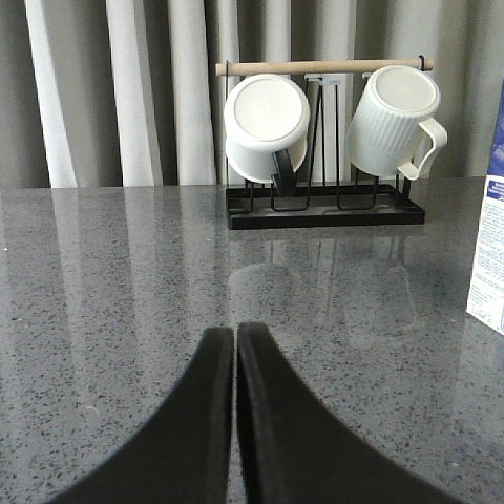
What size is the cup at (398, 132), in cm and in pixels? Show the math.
True size: about 11.5 cm
Edge pixels: (382, 175), (422, 72)
Size in the image = sqrt((422 - 382)^2 + (175 - 72)^2) = 110 px
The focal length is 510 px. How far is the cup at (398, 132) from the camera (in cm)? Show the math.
Depth = focal length * true size / size in the image = 510 * 11.5 / 110 = 53.3 cm
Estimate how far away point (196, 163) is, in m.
0.77
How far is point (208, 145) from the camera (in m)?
0.76
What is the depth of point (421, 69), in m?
0.59
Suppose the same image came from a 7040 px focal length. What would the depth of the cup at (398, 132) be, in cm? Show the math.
Depth = focal length * true size / size in the image = 7040 * 11.5 / 110 = 736.0 cm
